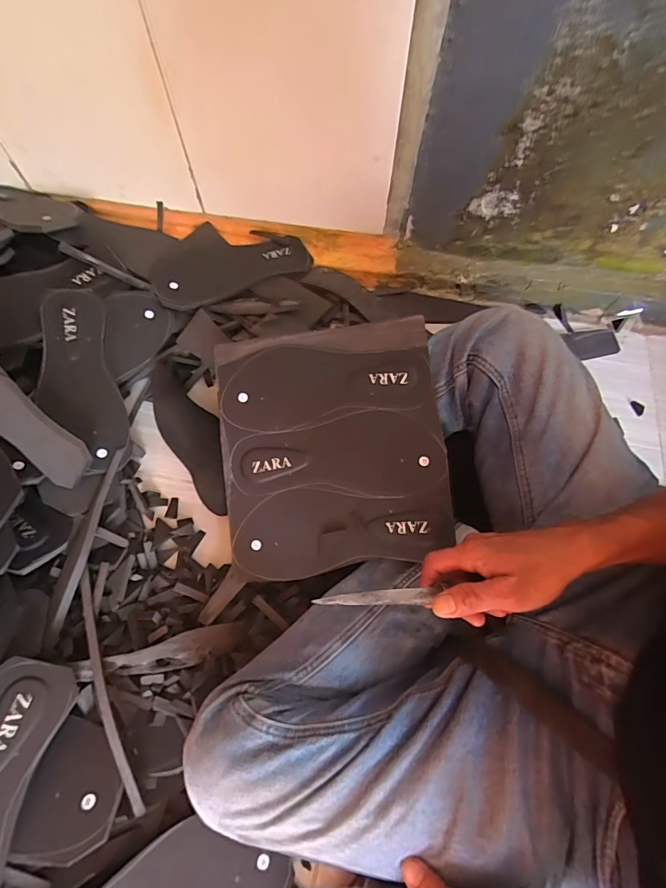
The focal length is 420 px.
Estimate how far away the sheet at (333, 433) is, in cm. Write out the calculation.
Edges: (313, 331), (348, 566)
True size ≈ 28.1 cm
Size in the image = √((348 - 313)² + (566 - 331)²) = 238 px
Depth = focal length × true size / size in the image = 420 × 28.1 / 238 = 49.6 cm
